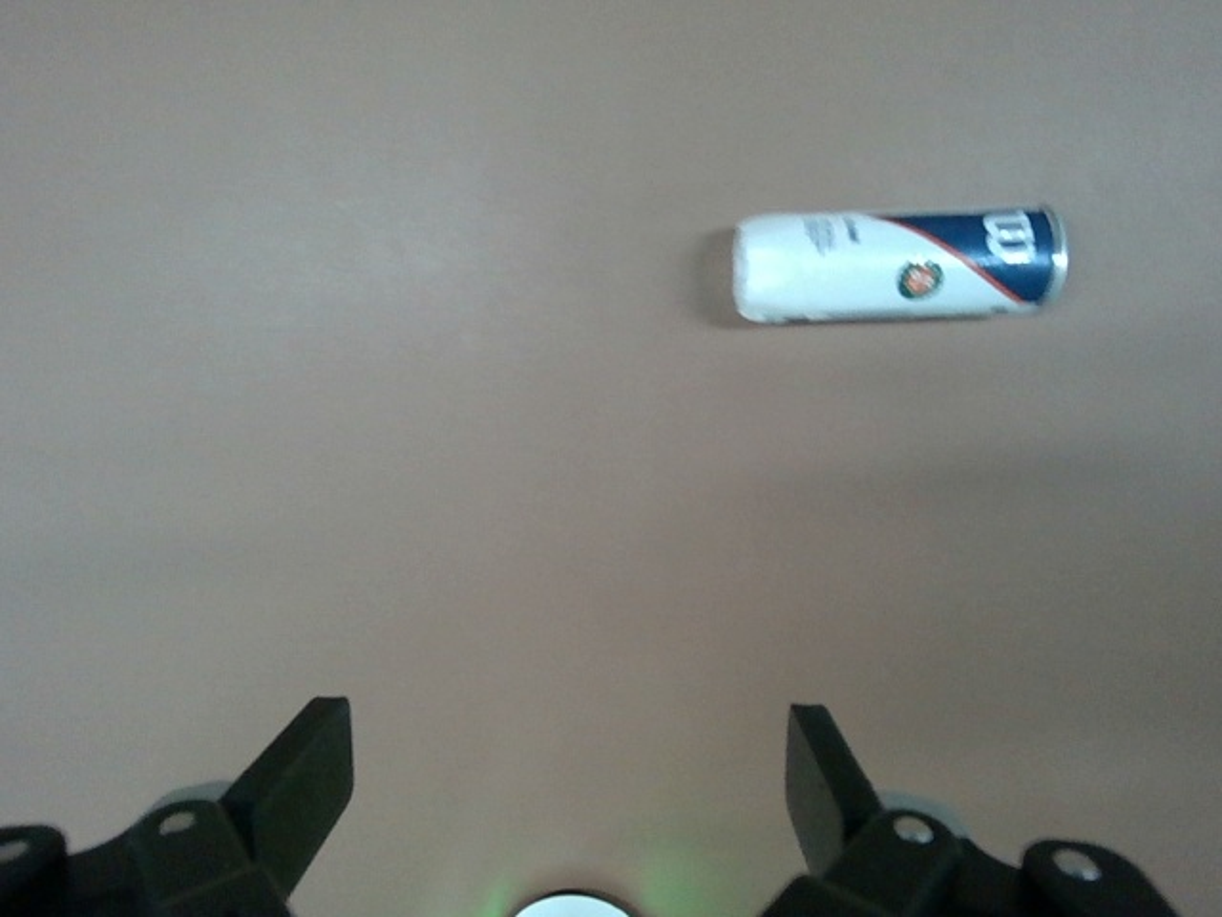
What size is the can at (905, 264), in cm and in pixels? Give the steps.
True size ≈ 22.1 cm
Edge pixels: (733, 270), (1067, 259)
Apparent size = √((1067 - 733)² + (270 - 259)²) = 334 px
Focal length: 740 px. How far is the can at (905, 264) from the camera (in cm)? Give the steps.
Depth = focal length × true size / apparent size = 740 × 22.1 / 334 = 49.0 cm
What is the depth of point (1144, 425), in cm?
58.6
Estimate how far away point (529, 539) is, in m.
0.623
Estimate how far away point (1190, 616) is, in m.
0.616
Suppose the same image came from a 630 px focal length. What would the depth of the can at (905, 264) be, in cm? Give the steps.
Depth = focal length × true size / apparent size = 630 × 22.1 / 334 = 41.7 cm
